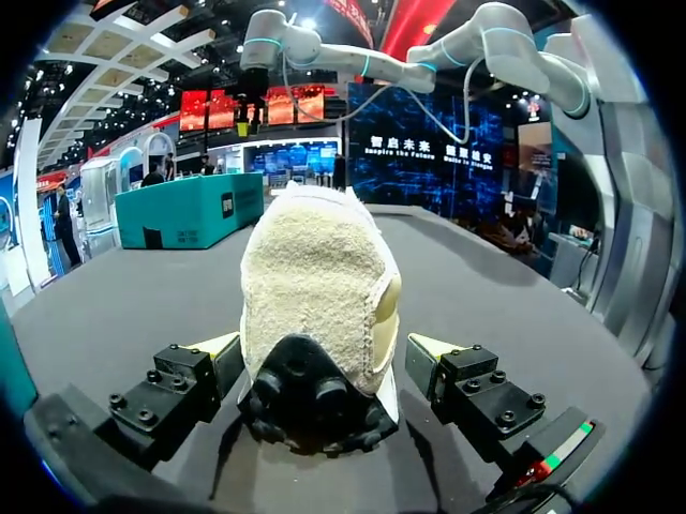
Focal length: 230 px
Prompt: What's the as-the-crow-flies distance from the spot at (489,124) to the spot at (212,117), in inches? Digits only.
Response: 219.9

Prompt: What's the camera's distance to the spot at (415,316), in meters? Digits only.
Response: 0.205

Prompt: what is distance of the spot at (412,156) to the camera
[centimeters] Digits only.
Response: 215.4

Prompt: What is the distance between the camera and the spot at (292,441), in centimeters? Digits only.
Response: 7.3

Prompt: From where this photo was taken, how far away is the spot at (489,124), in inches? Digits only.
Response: 79.7

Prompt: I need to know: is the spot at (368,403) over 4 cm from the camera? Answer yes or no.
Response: Yes.

